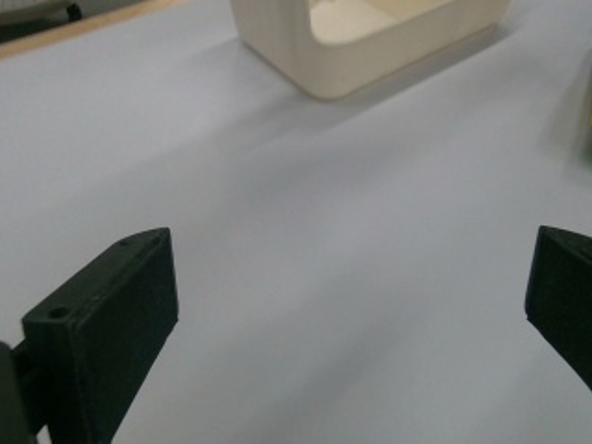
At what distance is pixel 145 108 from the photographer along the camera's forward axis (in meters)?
0.295

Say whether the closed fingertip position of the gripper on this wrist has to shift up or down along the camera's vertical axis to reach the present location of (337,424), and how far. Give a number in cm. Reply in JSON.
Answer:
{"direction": "down", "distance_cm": 7.6}

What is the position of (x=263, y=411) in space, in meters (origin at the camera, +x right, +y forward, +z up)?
(-0.013, 0.169, -0.080)

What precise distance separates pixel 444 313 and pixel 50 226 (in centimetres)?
21.9

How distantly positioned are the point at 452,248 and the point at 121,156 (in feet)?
0.698

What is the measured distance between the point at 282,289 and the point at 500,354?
0.106m

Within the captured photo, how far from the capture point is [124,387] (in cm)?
7.4

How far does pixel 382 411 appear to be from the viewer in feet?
0.548

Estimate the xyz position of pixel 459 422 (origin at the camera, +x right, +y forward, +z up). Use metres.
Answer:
(0.068, 0.163, -0.083)

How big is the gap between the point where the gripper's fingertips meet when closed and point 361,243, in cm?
10.8

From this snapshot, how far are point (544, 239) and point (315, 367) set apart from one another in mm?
121

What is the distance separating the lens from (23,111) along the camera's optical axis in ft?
0.970

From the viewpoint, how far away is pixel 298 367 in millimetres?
179

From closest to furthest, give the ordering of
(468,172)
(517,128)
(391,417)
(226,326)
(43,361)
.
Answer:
1. (43,361)
2. (391,417)
3. (226,326)
4. (468,172)
5. (517,128)

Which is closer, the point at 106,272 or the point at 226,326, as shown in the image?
the point at 106,272

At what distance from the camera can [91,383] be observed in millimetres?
65

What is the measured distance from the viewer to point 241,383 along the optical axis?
0.577 feet

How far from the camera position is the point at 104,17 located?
0.413 meters

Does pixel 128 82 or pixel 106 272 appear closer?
pixel 106 272

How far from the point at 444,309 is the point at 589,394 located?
68mm

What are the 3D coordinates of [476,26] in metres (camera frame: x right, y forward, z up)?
(0.149, 0.326, 0.161)

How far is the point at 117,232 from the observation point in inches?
8.98

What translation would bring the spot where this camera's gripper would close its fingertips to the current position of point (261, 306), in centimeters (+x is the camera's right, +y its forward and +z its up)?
(-2.9, 8.5, -3.4)

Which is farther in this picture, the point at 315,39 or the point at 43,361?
the point at 315,39

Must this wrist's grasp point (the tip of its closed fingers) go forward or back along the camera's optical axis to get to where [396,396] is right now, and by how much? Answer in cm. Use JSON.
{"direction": "forward", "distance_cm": 5.7}

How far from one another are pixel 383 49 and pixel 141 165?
17.9cm

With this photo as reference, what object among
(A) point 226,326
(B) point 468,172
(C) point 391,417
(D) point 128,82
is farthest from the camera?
(D) point 128,82
